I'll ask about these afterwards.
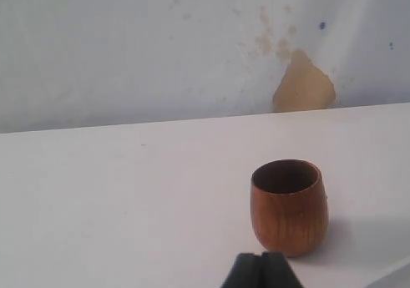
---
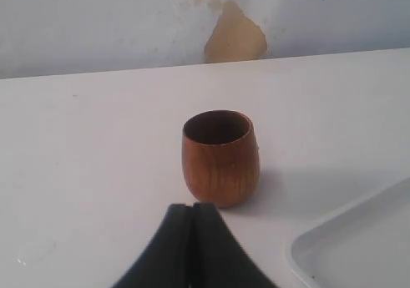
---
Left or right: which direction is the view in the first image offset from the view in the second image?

Left

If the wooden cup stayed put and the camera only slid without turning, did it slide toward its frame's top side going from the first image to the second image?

No

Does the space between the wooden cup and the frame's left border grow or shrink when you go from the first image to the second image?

Shrink

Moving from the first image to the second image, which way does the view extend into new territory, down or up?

Down

